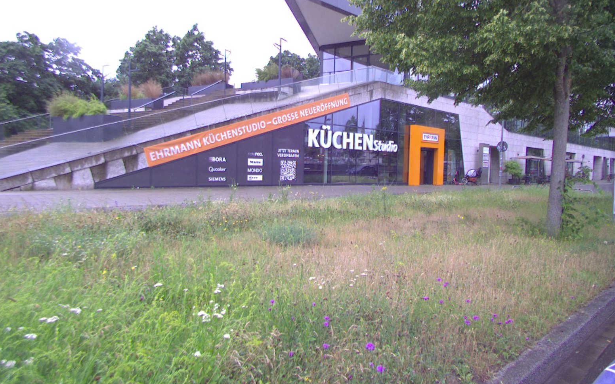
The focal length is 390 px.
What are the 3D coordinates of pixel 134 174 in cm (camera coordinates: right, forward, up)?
(-701, 1582, 67)

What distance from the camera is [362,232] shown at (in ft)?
23.1

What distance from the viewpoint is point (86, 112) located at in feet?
57.8

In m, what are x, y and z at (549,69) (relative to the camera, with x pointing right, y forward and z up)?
(4.54, 7.38, 2.23)

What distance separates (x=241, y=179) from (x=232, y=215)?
37.1 feet

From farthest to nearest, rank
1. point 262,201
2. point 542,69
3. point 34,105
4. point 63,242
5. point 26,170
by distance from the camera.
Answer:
point 34,105, point 26,170, point 262,201, point 542,69, point 63,242

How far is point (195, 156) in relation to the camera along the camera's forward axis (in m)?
17.3

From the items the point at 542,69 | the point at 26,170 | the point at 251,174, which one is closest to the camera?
the point at 542,69

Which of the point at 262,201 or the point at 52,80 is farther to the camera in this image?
the point at 52,80

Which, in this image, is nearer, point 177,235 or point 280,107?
point 177,235

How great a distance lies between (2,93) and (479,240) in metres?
39.4

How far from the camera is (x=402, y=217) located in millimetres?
9351

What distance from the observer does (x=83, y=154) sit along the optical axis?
14988mm

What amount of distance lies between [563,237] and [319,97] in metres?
15.8

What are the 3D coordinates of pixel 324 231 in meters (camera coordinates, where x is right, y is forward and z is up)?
(0.32, 7.36, -0.70)

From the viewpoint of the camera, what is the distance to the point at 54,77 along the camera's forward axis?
3952 centimetres

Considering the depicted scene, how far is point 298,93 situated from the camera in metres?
21.0

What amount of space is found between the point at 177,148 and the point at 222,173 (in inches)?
93.6

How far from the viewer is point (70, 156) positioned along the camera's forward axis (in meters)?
14.8

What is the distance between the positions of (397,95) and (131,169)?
17.1m

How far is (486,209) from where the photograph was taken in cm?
1133

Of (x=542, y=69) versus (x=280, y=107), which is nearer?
(x=542, y=69)

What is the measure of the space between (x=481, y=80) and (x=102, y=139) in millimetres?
15382
